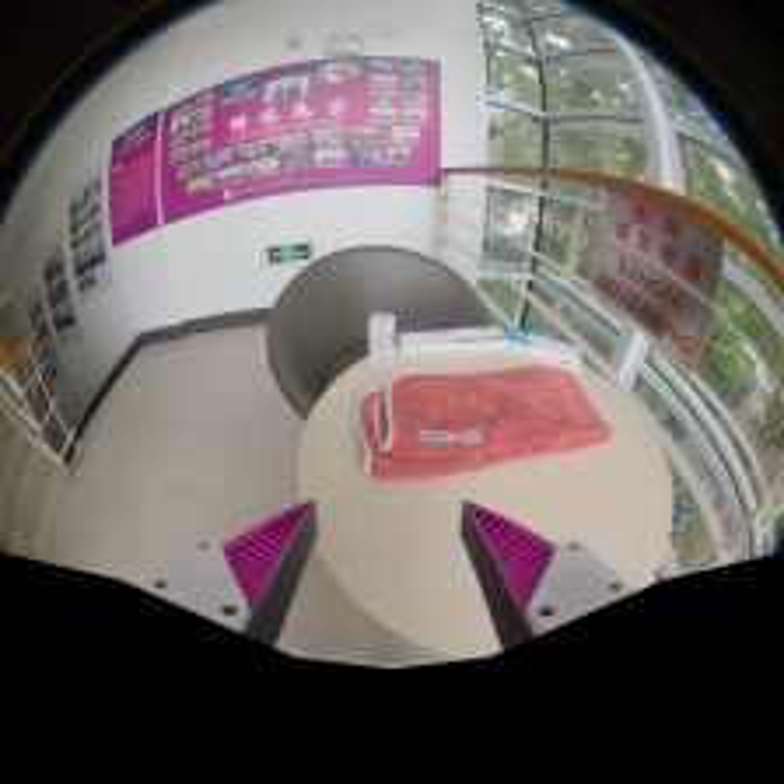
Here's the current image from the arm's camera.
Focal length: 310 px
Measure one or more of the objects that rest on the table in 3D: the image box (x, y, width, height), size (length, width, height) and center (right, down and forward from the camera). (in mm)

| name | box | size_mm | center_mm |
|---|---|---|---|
| red towel | [357, 368, 255, 112] | [365, 175, 31] | [139, 29, 422] |

